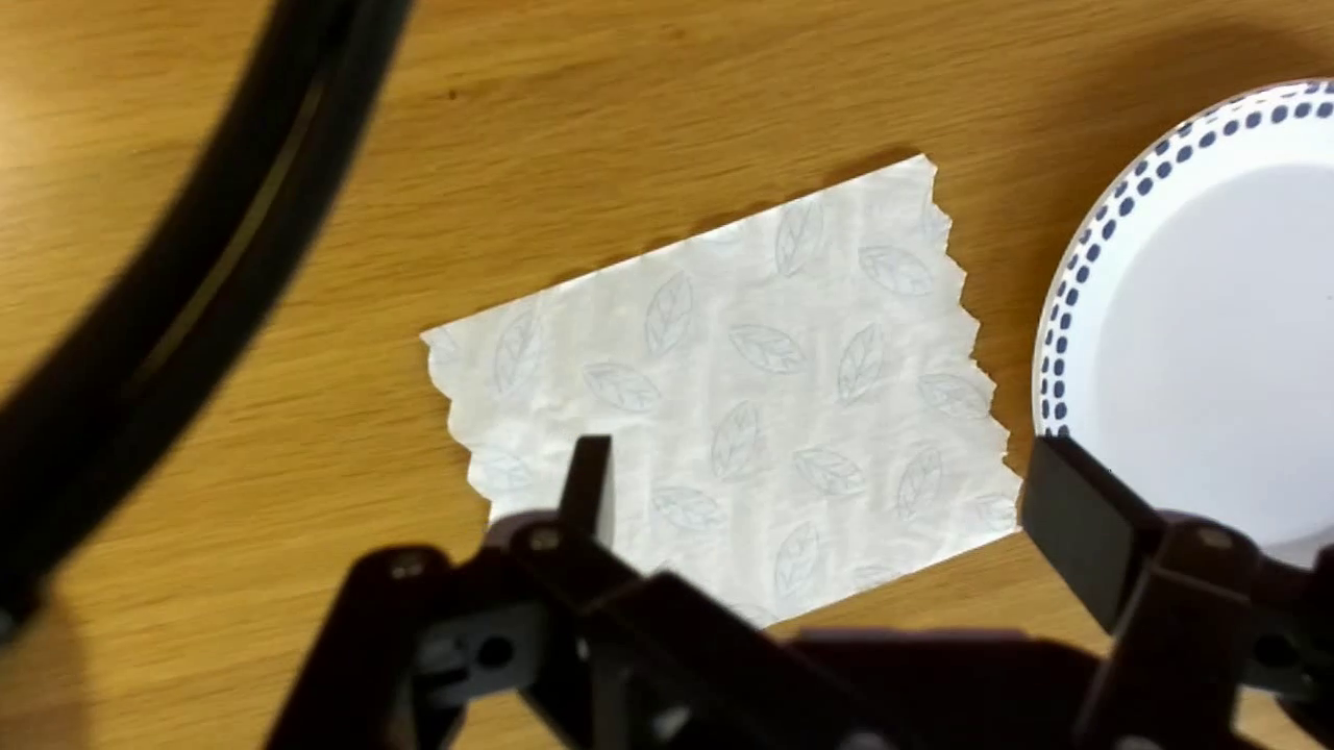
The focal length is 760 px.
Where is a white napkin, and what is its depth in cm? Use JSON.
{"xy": [740, 384], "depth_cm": 36.0}
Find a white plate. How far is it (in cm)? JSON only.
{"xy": [1229, 345], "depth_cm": 37.7}
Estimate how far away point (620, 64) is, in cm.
33.1
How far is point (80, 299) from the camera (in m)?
0.323
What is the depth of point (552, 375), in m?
0.349
